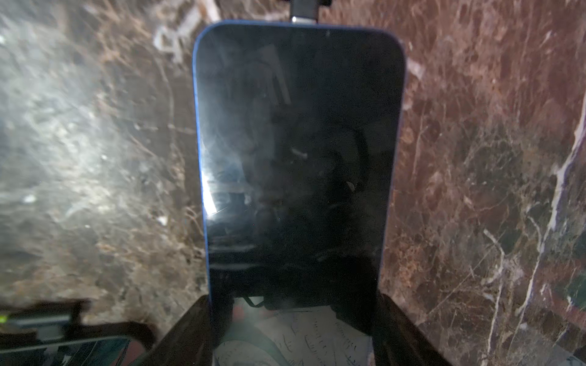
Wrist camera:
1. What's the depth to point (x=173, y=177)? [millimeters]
About 87 millimeters.
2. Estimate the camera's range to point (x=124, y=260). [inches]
About 3.6 inches.
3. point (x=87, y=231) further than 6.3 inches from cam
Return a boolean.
False
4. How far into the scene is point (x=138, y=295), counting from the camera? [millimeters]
About 96 millimeters.
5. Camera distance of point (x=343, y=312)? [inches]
About 3.4 inches.
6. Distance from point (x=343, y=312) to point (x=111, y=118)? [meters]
About 0.117 meters.
